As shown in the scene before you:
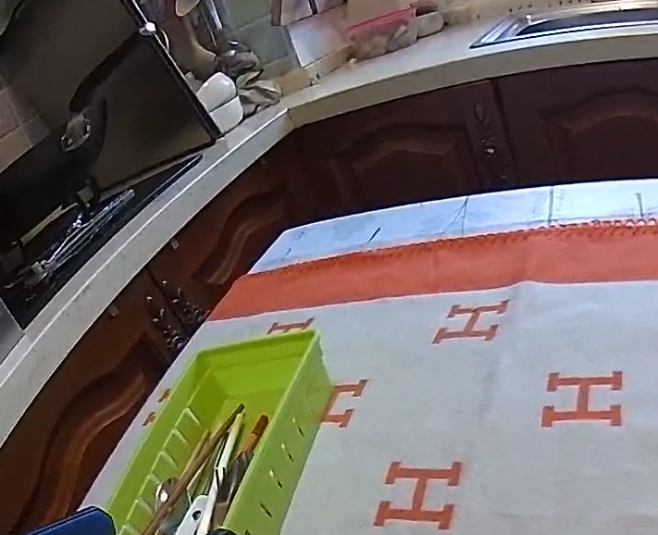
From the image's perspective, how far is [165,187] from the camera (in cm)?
81.2

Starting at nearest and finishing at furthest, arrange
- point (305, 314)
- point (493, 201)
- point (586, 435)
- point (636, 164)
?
point (586, 435) < point (305, 314) < point (493, 201) < point (636, 164)

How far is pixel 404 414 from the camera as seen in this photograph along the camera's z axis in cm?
35.0

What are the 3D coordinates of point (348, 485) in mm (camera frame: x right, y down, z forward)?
(8, 127, 318)

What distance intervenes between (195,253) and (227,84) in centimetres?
38.3

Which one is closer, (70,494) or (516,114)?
(70,494)

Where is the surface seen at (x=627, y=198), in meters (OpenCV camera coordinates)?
(0.273, -0.076, 0.482)

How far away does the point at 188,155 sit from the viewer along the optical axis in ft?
3.221

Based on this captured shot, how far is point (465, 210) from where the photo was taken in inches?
22.76

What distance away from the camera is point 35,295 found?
2.172 ft

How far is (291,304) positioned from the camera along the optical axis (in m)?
0.543

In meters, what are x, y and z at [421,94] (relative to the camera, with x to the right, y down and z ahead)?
(0.129, -0.276, 0.868)

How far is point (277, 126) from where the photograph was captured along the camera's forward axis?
0.939m

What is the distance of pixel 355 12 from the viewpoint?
49.65 inches

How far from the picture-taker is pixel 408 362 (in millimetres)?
391

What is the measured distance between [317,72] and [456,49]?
1.113 feet

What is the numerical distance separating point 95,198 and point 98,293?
0.417 metres

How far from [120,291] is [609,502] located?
581mm

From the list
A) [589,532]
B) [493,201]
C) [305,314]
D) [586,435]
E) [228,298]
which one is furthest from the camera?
[228,298]

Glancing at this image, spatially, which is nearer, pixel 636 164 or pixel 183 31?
pixel 636 164

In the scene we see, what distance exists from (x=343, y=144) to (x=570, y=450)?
77.8cm

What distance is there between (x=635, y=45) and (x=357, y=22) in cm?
73.0

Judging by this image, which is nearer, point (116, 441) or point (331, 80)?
point (116, 441)
